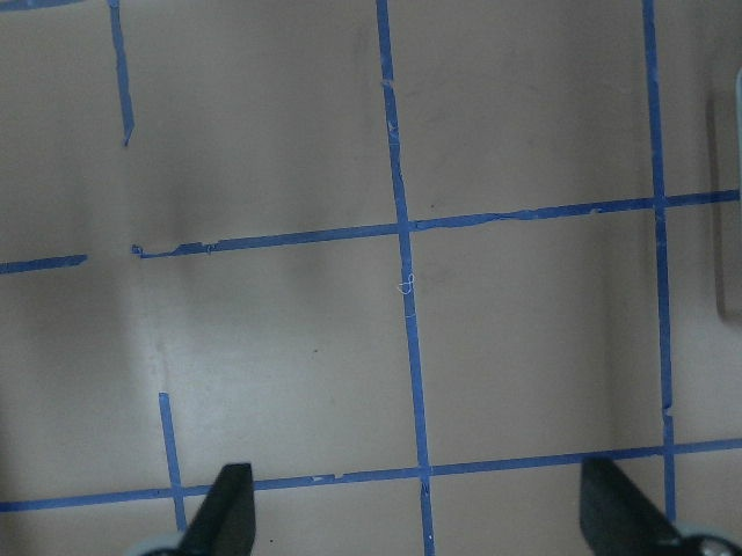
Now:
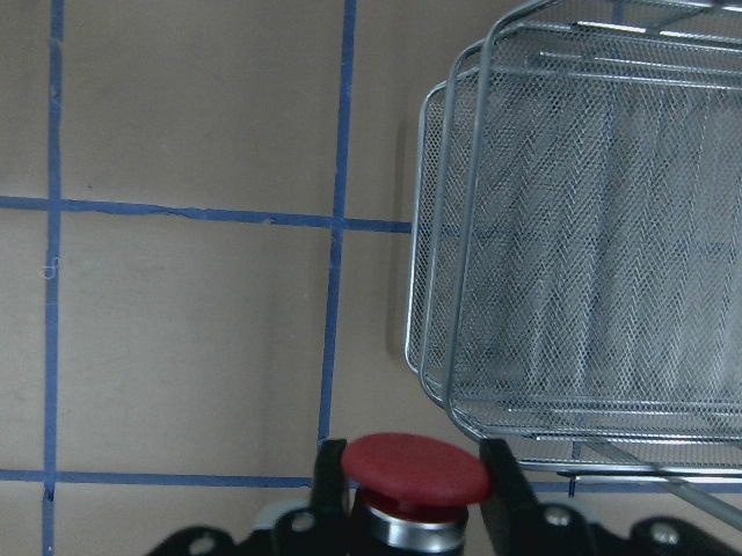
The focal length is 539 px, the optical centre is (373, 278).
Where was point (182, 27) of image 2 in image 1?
[497, 48]
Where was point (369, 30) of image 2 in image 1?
[668, 17]
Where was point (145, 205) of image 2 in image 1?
[482, 215]
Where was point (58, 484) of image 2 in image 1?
[432, 478]
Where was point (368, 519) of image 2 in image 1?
moved
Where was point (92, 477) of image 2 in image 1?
[461, 468]
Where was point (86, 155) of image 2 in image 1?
[426, 179]
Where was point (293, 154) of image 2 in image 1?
[611, 145]
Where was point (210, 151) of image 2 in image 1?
[535, 155]
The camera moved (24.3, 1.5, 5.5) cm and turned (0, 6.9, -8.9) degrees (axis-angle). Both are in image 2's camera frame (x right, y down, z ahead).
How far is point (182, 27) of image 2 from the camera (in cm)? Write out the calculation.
Same point in image 1: (497, 48)
Lens distortion: small
Corrected for the turn = (497, 48) rotated by (0, -6.9, 8.9) degrees = (463, 70)
Parallax in x = 463 − 182 = 281 px
Pixels from centre = 463 − 373 = 90 px
Depth = (focal length × move right − pixels from centre × move ahead) ÷ parallax = (539 × 24.3 − 90 × 5.5) ÷ 281 = (13097.7 − 495) ÷ 281 = 12602.7 ÷ 281 = 44.8 cm
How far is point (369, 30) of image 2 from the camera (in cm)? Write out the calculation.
Same point in image 1: (668, 17)
Lens distortion: small
Corrected for the turn = (668, 17) rotated by (0, -6.9, 8.9) degrees = (622, 73)
Parallax in x = 622 − 369 = 253 px
Pixels from centre = 622 − 373 = 249 px
Depth = (focal length × move right − pixels from centre × move ahead) ÷ parallax = (539 × 24.3 − 249 × 5.5) ÷ 253 = (13097.7 − 1369.5) ÷ 253 = 11728.2 ÷ 253 = 46.4 cm
